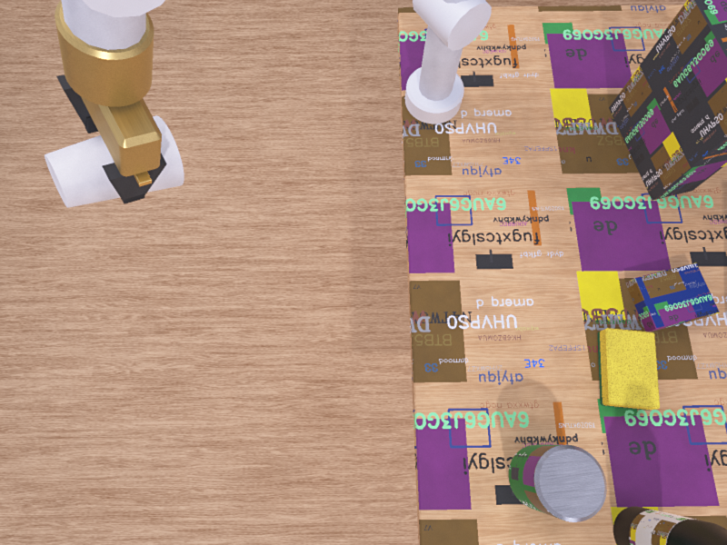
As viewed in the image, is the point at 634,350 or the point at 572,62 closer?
the point at 634,350

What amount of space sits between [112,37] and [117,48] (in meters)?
0.011

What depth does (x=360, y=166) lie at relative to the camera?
154.8 cm

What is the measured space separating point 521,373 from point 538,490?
0.172 metres

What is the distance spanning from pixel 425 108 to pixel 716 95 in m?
0.354

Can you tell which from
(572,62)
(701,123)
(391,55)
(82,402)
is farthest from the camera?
(391,55)

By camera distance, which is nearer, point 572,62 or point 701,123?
point 701,123

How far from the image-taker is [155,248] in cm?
146.7

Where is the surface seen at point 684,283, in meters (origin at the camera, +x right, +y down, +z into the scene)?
(0.421, 0.015, 0.692)

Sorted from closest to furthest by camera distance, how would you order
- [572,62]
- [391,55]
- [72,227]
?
[572,62] < [72,227] < [391,55]

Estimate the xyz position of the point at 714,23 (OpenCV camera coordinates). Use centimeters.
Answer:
(39.2, -27.8, 59.0)

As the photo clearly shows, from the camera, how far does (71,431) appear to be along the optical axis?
1316 mm

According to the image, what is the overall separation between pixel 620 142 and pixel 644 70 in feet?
0.363

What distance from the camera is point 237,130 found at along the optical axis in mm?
1585

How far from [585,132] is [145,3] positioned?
0.670 m

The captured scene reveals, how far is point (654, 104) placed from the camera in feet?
2.312

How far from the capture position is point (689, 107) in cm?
64.6

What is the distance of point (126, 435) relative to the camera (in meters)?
1.313

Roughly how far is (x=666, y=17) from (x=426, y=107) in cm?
44.9

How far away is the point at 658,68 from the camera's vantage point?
2.239 feet

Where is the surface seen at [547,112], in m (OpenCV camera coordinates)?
(0.280, -0.244, 0.804)

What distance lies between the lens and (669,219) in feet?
2.458

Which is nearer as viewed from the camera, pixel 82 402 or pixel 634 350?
pixel 634 350
